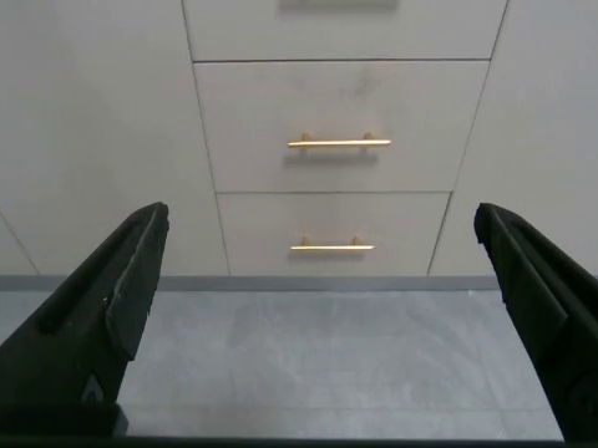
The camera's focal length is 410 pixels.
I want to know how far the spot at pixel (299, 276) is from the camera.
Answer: Somewhere near 86.4 centimeters.
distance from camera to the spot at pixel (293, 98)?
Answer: It's 57.5 centimeters away.
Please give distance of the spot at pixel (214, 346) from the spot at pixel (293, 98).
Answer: Roughly 49.3 centimeters in a straight line.
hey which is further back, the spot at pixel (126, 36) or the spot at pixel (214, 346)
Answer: The spot at pixel (214, 346) is more distant.
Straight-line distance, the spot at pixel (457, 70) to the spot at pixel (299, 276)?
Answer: Around 49.9 centimeters, point to point.
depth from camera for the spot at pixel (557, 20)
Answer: 50.2 centimeters.
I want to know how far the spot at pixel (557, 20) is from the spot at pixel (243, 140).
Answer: It comes to 44.2 centimeters.
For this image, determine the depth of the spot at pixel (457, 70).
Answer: I'd say 54.6 centimeters.
